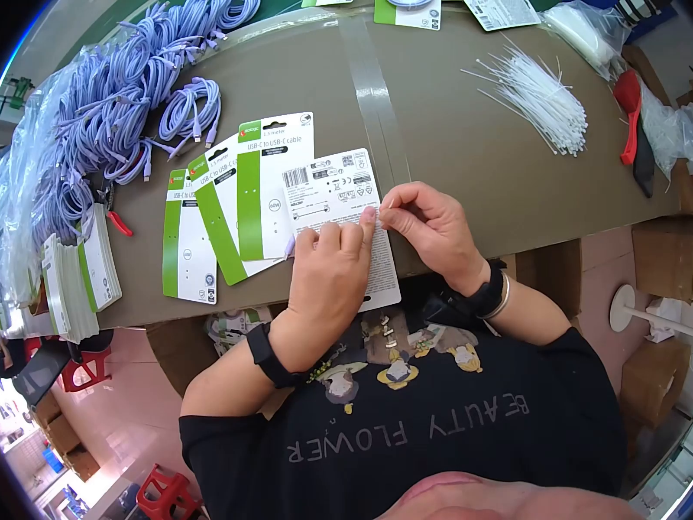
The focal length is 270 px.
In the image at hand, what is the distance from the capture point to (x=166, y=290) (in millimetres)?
320

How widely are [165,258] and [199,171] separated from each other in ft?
0.435

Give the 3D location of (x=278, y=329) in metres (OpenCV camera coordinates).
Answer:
(-0.063, 0.063, 0.234)

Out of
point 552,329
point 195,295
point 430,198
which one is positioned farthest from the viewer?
point 195,295

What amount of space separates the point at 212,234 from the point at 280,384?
0.201m

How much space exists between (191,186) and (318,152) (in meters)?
0.179

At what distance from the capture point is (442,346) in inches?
9.28

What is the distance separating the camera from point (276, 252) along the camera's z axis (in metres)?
0.306

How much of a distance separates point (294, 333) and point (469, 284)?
0.584 feet

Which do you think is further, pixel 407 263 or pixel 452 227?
pixel 407 263

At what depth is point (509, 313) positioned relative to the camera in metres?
0.251

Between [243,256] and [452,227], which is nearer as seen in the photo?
[452,227]

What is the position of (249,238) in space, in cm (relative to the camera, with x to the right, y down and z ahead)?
(-11.7, -2.6, 30.5)

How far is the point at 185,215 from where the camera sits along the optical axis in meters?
0.311

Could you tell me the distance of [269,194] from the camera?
0.303 meters

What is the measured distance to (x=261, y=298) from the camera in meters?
0.316

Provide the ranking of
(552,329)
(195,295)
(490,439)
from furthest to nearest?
(195,295) → (552,329) → (490,439)

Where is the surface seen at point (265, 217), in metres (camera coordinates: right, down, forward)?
(-0.097, -0.051, 0.305)

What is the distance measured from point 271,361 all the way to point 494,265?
24.5 centimetres

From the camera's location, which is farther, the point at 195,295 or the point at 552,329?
the point at 195,295

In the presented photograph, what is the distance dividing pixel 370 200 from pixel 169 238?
28.2 cm

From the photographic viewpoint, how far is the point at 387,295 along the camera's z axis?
0.979 ft

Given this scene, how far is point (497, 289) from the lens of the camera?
247 mm
